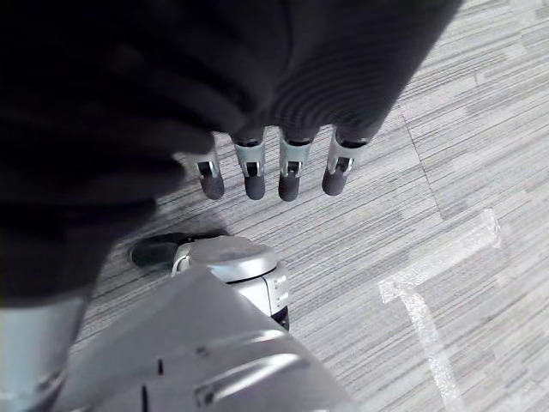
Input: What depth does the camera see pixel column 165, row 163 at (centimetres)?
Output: 7.6 centimetres
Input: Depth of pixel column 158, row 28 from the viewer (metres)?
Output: 0.074 metres
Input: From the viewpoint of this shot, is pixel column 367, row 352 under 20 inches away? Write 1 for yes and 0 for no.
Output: 0
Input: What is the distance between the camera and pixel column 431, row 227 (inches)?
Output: 25.0 inches
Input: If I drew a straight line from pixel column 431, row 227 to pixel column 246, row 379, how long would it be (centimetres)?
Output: 62.8 centimetres
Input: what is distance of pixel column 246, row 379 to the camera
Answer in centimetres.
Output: 16.0 centimetres
